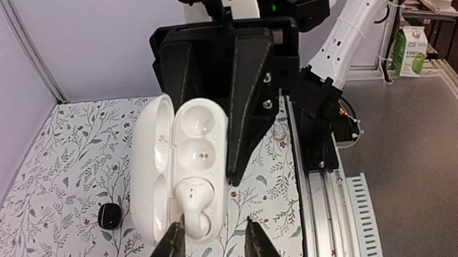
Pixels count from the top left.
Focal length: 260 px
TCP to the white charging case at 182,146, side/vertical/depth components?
Left by 1.4 cm; up by 2.2 cm; forward by 2.9 cm
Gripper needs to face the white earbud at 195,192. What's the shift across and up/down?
Left by 0.8 cm; up by 1.1 cm
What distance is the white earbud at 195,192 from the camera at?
Approx. 10.0 cm
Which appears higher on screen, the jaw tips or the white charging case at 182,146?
The white charging case at 182,146
